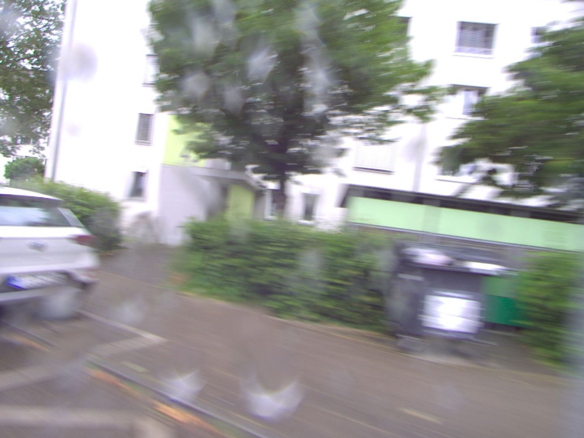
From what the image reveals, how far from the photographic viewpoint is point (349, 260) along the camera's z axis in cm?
634

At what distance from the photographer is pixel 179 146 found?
16.4 meters

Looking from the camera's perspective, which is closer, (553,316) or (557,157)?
(553,316)

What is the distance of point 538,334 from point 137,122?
58.3 ft

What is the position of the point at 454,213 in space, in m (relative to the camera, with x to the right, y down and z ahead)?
(3.08, -0.09, 7.65)

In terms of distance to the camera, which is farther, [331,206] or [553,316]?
[331,206]

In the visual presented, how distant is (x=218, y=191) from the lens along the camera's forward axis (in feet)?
57.3

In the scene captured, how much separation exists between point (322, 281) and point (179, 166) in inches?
456

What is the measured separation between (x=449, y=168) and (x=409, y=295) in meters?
4.76

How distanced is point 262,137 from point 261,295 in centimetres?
412

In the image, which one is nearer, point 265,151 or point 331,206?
point 265,151

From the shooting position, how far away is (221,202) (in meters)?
18.3

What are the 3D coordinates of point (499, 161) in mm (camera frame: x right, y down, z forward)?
(5067, -1356, 9930)

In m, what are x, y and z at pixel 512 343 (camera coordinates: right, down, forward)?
(3.68, 2.01, 6.67)

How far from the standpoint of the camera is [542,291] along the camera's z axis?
612cm

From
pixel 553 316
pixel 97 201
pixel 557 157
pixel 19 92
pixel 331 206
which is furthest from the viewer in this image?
pixel 19 92

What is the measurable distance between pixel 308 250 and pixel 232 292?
5.20ft

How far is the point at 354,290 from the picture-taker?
20.8 feet

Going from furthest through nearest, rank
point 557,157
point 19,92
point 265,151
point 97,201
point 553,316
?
point 19,92
point 97,201
point 265,151
point 557,157
point 553,316

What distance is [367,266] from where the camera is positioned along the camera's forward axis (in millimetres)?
6295

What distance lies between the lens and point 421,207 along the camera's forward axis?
770 cm

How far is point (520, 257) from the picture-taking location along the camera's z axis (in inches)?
282

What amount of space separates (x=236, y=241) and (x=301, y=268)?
5.18 feet
